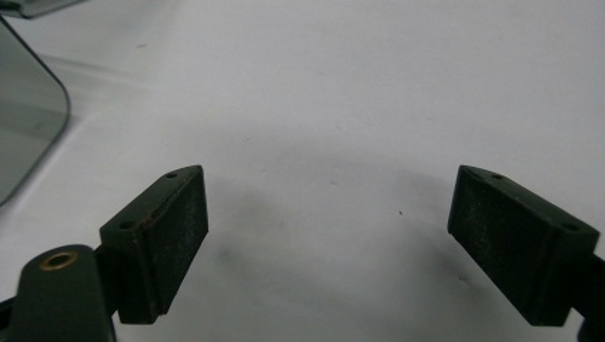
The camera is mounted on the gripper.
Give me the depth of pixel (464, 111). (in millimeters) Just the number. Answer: 135
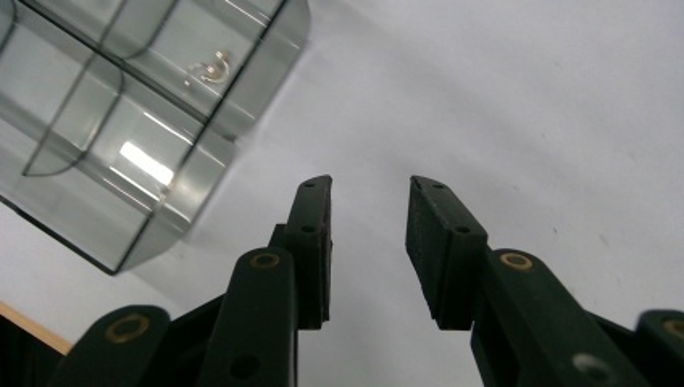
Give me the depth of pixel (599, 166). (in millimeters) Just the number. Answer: 156
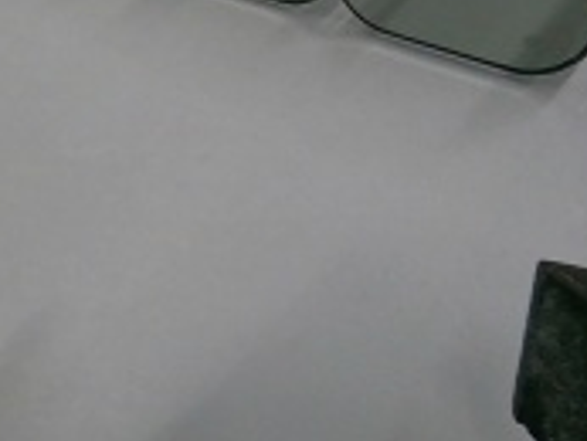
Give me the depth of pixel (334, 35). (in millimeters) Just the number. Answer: 230
